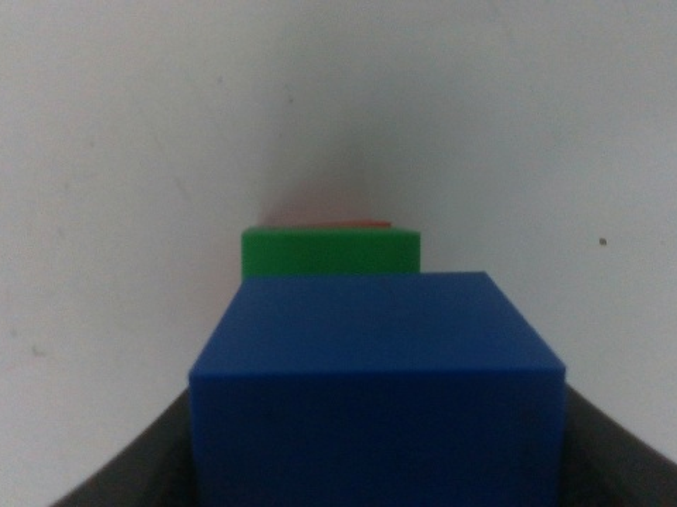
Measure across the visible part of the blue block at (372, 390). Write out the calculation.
Physical size ~ 5.6 cm
Edges: (189, 390), (563, 390)
Apparent size = 563 - 189 = 374 px
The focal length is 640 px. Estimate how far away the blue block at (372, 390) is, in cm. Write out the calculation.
Distance = focal length * physical size / apparent size = 640 * 5.6 / 374 = 9.6 cm
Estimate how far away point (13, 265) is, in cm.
26.3
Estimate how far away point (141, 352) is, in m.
0.272
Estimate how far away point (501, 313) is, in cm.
12.4
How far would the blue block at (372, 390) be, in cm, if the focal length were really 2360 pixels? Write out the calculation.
Distance = focal length * physical size / apparent size = 2360 * 5.6 / 374 = 35.3 cm
